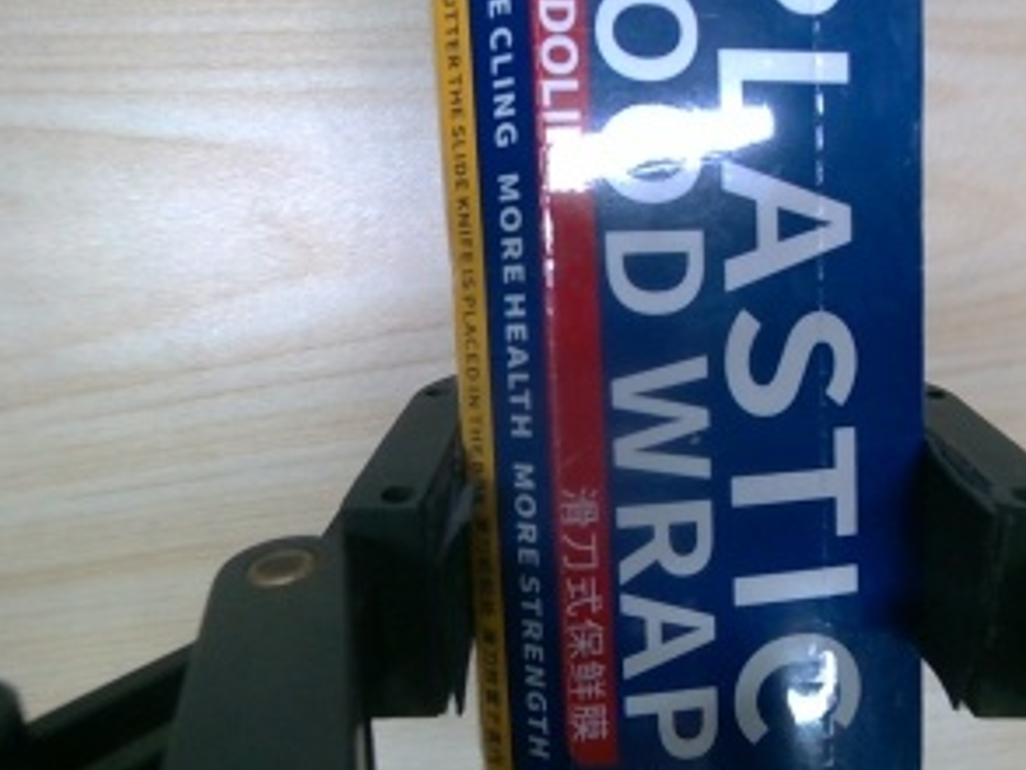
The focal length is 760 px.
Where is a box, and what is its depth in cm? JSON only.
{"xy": [681, 99], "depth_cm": 7.4}
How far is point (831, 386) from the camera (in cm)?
7.8
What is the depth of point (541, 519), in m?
0.075
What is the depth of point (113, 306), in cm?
12.5
